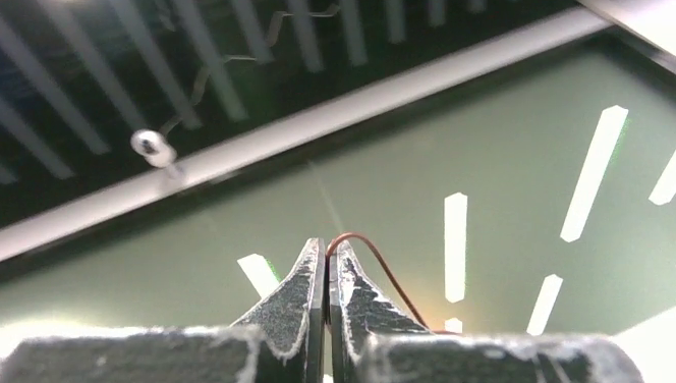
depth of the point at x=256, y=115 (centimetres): 121
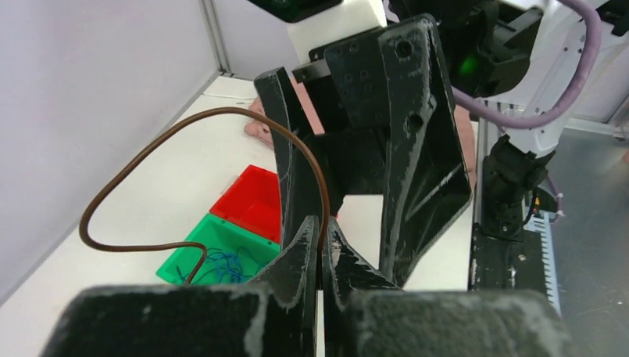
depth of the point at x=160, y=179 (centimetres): 72
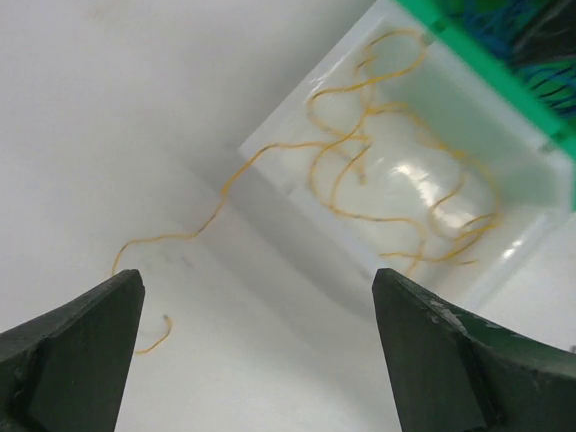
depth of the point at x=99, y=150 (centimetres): 32
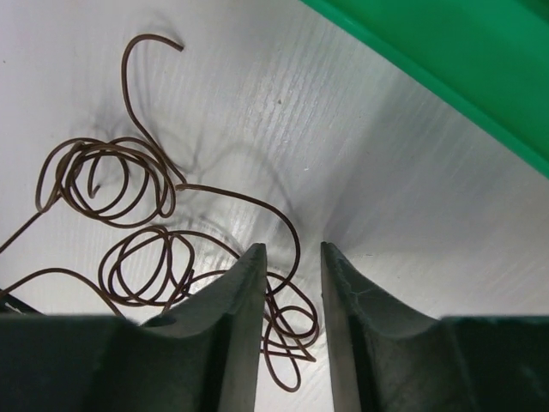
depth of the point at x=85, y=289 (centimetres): 24
